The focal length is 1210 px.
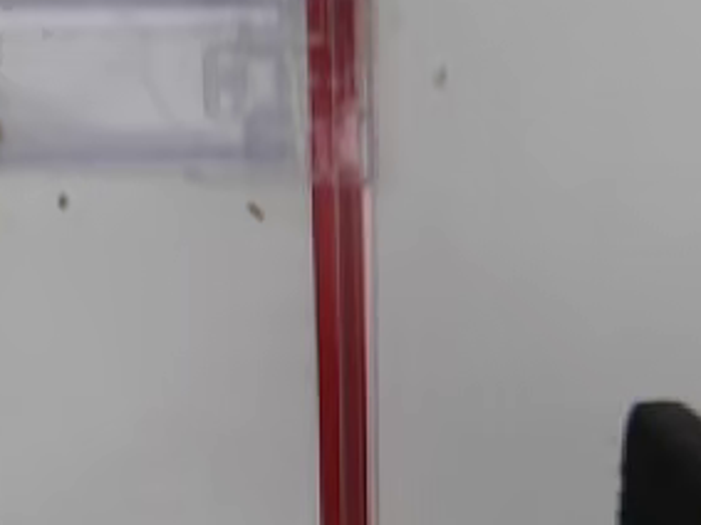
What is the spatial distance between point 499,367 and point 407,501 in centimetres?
3.7

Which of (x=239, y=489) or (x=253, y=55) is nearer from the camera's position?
(x=253, y=55)

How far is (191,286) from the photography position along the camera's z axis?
24.8 cm

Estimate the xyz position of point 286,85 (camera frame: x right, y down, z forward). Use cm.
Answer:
(-1.2, -3.4, 23.1)

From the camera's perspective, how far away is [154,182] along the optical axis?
0.785 ft

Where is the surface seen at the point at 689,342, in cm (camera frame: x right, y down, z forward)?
(6.8, 1.6, 25.0)

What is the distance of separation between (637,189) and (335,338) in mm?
67

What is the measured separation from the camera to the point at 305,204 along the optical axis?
0.788 feet

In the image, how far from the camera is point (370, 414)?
25.7 cm

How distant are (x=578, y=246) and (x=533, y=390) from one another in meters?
0.03

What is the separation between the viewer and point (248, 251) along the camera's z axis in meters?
0.24

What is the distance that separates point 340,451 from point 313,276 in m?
0.04

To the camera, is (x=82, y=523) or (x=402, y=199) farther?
(x=82, y=523)

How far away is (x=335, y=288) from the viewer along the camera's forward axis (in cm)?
24.7

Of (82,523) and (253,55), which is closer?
(253,55)

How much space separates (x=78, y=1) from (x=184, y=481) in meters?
0.10

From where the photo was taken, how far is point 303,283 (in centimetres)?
24.7

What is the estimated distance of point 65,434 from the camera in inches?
10.27

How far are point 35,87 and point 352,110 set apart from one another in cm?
6.2

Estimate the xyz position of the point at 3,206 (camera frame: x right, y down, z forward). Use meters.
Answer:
(-0.070, -0.011, 0.242)

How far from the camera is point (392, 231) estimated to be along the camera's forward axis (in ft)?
0.79
